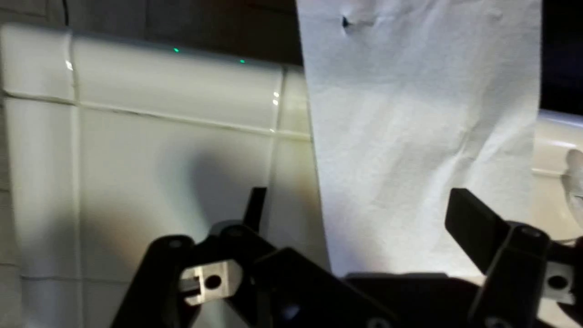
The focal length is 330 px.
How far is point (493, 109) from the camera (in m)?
0.276
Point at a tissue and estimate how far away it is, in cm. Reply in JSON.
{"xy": [410, 136], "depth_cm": 27.8}
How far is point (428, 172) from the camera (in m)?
0.290
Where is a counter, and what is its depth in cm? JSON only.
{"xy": [182, 127], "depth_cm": 26.1}
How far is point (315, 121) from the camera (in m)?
0.269
